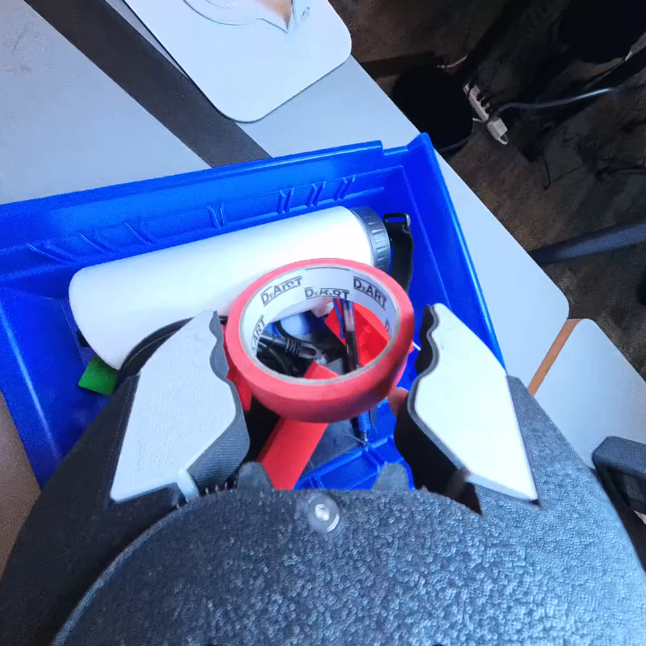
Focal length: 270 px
[request] What's the camera's distance to the spot at pixel column 173, row 601 (cm)? Just the number.
[reply] 4.0
[request] Let me check the distance from the spot at pixel column 220, row 307 to the spot at pixel column 575, row 312. Measure in cm. Just the number.
[reply] 172.3
[request] Judging from the image, how far is the spot at pixel column 173, row 601 from the spot at pixel column 127, row 390 (cm)? Just the number.
[reply] 5.7
[request] For this photo, is the spot at pixel column 577, row 271 or the spot at pixel column 220, row 307 closer to the camera?
[reply] spot at pixel column 220, row 307
[request] Is the spot at pixel column 406, row 121 at a shallower depth than the spot at pixel column 127, row 390? Answer yes or no.
[reply] no
[request] please estimate depth for the spot at pixel column 575, row 312
Measure in cm. Just the number.
[reply] 131.3
